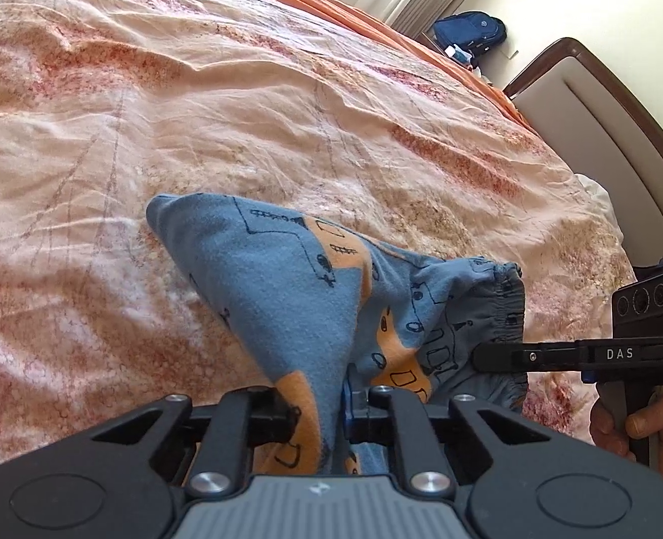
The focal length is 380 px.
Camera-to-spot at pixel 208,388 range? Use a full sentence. The image puts the spot at pixel 208,388 at a depth of 16.8 cm.
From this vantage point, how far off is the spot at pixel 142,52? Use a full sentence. The spot at pixel 142,52 is at a depth of 25.0 cm.
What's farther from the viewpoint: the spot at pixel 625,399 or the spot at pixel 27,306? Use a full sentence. Ranking the spot at pixel 625,399 and the spot at pixel 27,306 by depth, the farther comes out as the spot at pixel 625,399.
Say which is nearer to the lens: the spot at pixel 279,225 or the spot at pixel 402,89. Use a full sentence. Between the spot at pixel 279,225 and the spot at pixel 402,89, the lens is nearest to the spot at pixel 279,225.
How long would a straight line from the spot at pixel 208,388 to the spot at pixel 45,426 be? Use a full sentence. The direct distance between the spot at pixel 208,388 and the spot at pixel 45,426 works out to 8.2 cm.
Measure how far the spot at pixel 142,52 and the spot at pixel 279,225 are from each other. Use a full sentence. The actual distance between the spot at pixel 142,52 and the spot at pixel 279,225 is close to 24.0 cm.
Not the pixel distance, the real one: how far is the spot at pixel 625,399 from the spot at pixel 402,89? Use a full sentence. The estimated distance from the spot at pixel 402,89 to the spot at pixel 625,399 is 52.5 cm.
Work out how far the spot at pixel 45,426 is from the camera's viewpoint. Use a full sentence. The spot at pixel 45,426 sits 11.3 cm from the camera.
